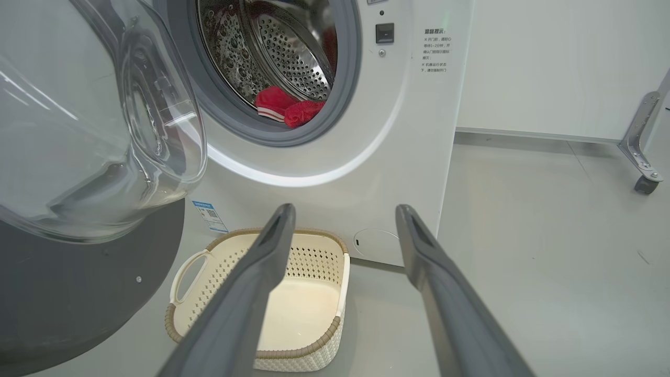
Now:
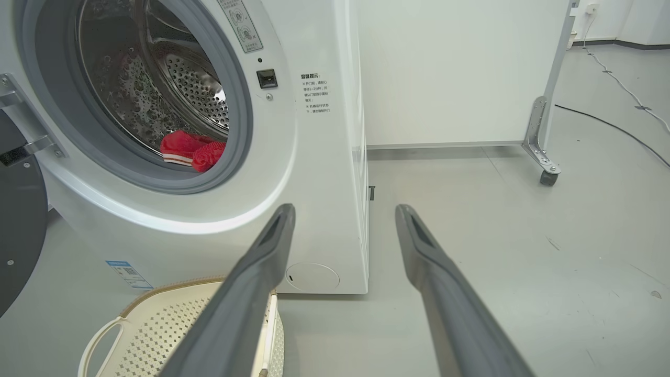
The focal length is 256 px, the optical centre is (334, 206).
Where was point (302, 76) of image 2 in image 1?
[426, 31]
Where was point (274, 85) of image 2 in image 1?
[390, 40]
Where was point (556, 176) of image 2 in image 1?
[656, 184]
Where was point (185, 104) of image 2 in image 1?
[270, 66]
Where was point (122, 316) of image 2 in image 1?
[208, 249]
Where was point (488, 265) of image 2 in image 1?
[564, 266]
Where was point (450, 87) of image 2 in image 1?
[548, 69]
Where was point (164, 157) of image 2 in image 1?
[259, 110]
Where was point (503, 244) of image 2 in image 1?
[584, 247]
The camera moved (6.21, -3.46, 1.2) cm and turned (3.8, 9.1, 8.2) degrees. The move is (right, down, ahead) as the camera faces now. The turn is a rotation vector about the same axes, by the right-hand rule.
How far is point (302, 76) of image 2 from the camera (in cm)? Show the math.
Same point in image 1: (426, 31)
Lens distortion: small
Without the rotation = (426, 31) rotated by (-3.8, -9.1, -8.2) degrees = (357, 53)
Shift in x = 357 - 302 = 55 px
Pixels from centre = 357 - 334 = 23 px
Depth = (focal length * move right - pixels from centre * move ahead) / shift = (256 * 6.21 - 23 * 1.2) / 55 = (1589.76 - 27.6) / 55 = 1562.16 / 55 = 28.4 cm
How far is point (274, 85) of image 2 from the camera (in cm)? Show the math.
Same point in image 1: (390, 40)
Lens distortion: small
Without the rotation = (390, 40) rotated by (-3.8, -9.1, -8.2) degrees = (326, 62)
Shift in x = 326 - 274 = 52 px
Pixels from centre = 326 - 334 = -8 px
Depth = (focal length * move right - pixels from centre * move ahead) / shift = (256 * 6.21 - (-8) * 1.2) / 52 = (1589.76 - (-9.6)) / 52 = 1599.36 / 52 = 30.8 cm
